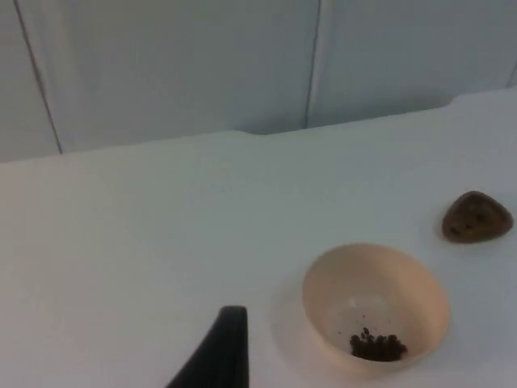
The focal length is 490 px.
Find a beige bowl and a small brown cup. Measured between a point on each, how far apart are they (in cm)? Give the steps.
Beige bowl: pixel (347, 283), depth ≈ 55.3 cm
Small brown cup: pixel (477, 217), depth ≈ 64.5 cm
Difference across the image ≈ 19.6 cm
Depth difference = 64.5 − 55.3 = 9.2 cm
Distance = √(difference across the image² + depth difference²) = √(19.6² + 9.2²) = 21.7 cm
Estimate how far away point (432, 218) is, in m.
0.673
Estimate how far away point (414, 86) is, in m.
0.871
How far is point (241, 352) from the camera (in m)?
0.094
